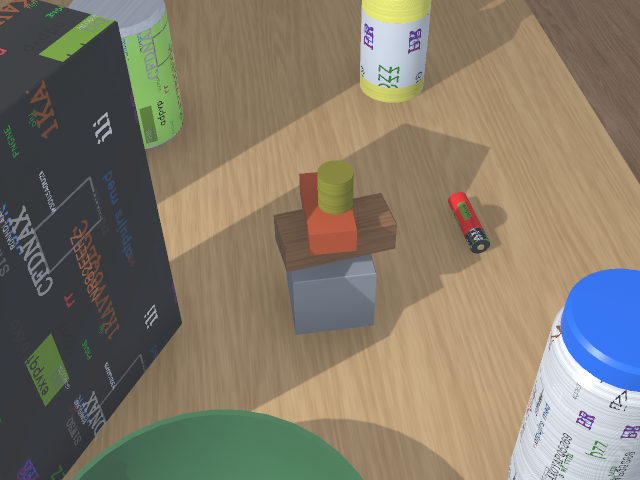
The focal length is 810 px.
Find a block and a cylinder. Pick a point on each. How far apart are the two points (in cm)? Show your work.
Block: pixel (324, 224), depth: about 45.9 cm
Cylinder: pixel (335, 187), depth: about 45.0 cm
Offset across the image: about 2.1 cm
Depth offset = 45.9 - 45.0 = 0.9 cm
Straight-line distance = sqrt(offset across the image^2 + depth offset^2) = sqrt(2.1^2 + 0.9^2) = 2.3 cm
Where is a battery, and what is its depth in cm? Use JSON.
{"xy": [468, 222], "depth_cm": 56.8}
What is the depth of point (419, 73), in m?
0.681
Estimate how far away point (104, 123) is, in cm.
38.3
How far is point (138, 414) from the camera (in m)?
0.478
